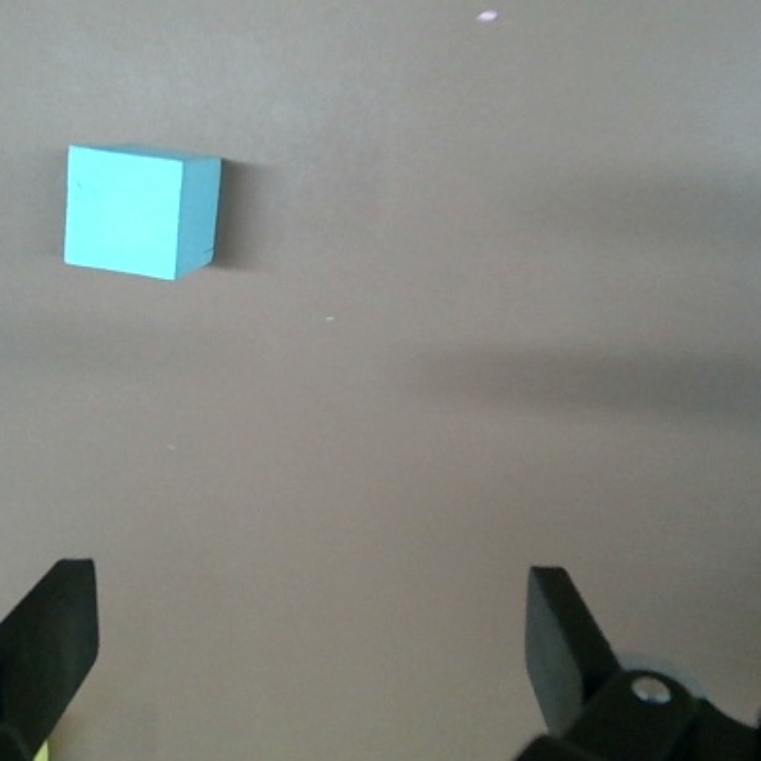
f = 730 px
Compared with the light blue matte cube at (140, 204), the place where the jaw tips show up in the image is lower.
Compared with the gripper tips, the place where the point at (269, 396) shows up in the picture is higher.
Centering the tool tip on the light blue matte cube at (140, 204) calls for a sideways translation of 97 mm left.
